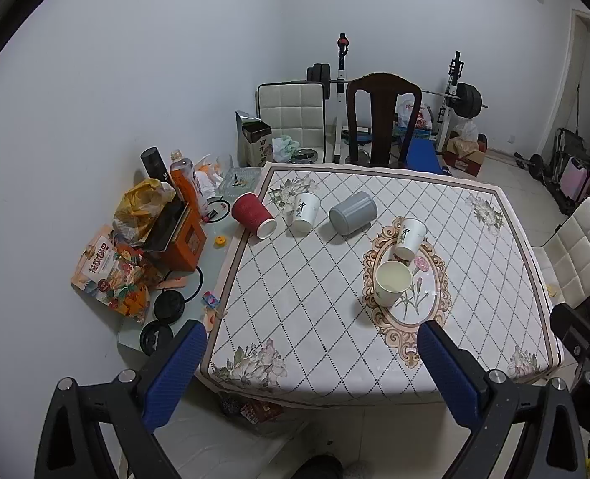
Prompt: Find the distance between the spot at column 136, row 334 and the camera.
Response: approx. 20.6 inches

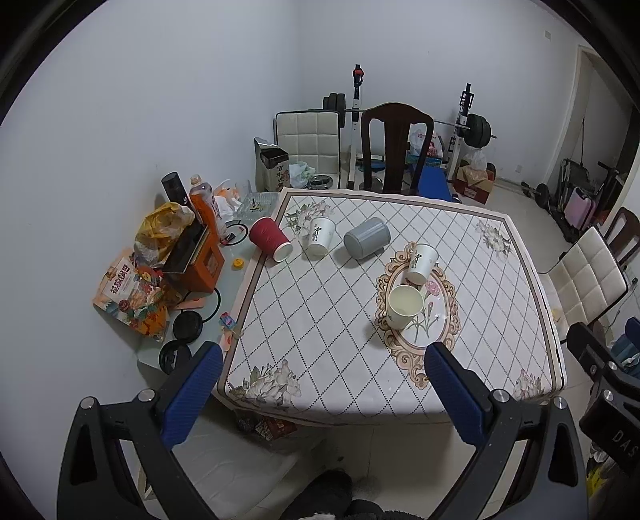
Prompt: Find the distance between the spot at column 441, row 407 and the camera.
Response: approx. 16.1 inches

